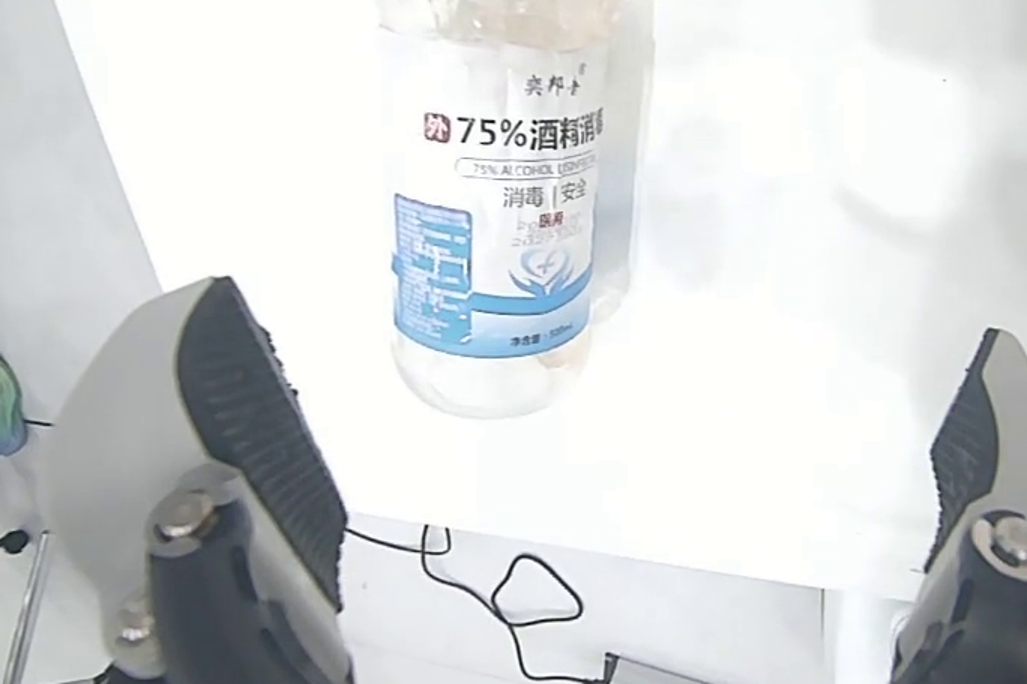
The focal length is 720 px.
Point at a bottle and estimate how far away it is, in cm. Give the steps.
Location: (496, 0)
Edge pixels: (384, 91), (605, 76)
Size in the image = sqrt((605 - 384)^2 + (91 - 76)^2) = 222 px
Actual size: about 5.9 cm
Depth = focal length * actual size / size in the image = 720 * 5.9 / 222 = 19.1 cm
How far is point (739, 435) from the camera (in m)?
0.28
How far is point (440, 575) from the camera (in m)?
1.33
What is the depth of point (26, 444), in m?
1.60
